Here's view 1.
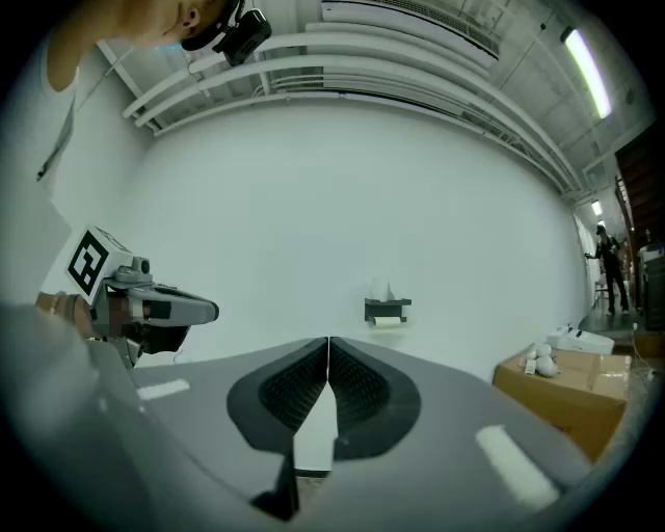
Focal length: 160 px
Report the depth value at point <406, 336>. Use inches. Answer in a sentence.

It's about 24.8 inches away.

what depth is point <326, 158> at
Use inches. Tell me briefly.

Close to 30.8 inches.

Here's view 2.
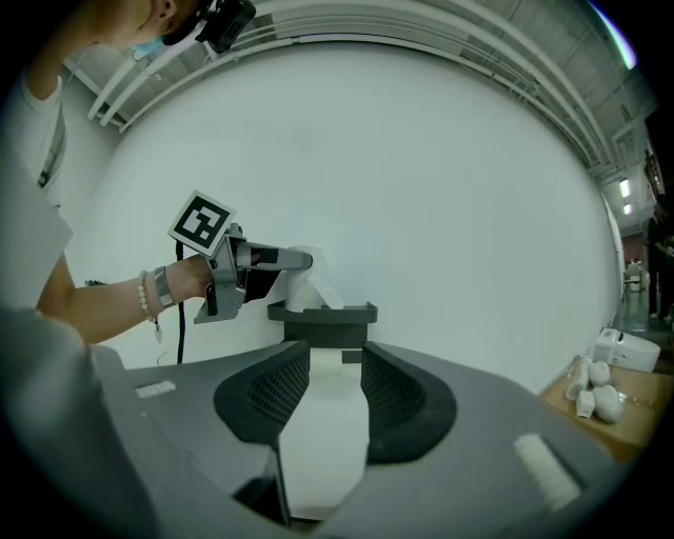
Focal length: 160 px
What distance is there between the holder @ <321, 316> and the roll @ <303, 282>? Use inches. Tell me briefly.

Approximately 2.2 inches.

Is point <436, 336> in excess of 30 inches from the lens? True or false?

False

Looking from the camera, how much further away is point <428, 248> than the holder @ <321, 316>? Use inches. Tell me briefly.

Estimated 4.0 inches.

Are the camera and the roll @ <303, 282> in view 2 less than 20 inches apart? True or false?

True

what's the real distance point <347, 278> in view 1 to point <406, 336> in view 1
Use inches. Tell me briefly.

Looks like 14.8 inches.

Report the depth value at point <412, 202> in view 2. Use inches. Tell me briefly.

Approximately 13.1 inches.

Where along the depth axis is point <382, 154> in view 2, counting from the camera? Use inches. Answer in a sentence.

Point <382, 154> in view 2 sits about 13.8 inches away.

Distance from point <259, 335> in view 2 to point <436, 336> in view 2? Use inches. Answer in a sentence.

I get 14.8 inches.

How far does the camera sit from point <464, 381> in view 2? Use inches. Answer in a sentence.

The camera is 1.8 inches from point <464, 381> in view 2.

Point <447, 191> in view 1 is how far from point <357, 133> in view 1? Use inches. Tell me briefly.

Looks like 26.3 inches.

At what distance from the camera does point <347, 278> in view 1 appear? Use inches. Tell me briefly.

Depth: 26.4 inches.

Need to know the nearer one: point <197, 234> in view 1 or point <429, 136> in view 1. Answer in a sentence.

Point <197, 234> in view 1 is the nearer one.

